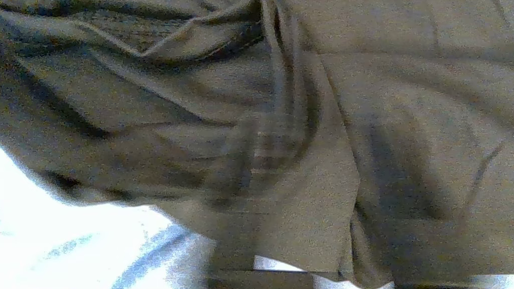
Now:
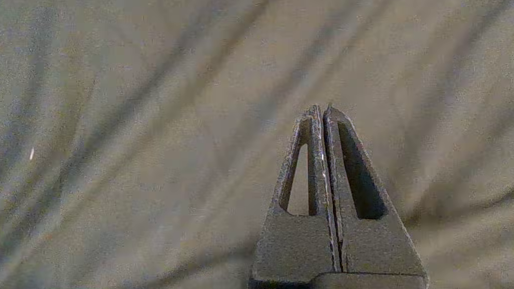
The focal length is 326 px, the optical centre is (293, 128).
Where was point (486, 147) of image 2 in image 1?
out of view
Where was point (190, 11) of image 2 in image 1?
out of view
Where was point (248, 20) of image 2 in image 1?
out of view
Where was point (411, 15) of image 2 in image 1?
out of view
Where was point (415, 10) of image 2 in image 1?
out of view
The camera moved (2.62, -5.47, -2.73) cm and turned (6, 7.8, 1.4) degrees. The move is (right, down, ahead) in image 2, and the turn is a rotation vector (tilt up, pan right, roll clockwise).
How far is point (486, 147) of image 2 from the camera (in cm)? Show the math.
Same point in image 1: out of view, so can't triangulate
Depth by eye: about 22.2 cm
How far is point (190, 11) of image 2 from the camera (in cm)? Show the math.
Same point in image 1: out of view, so can't triangulate
Depth by eye: about 17.3 cm
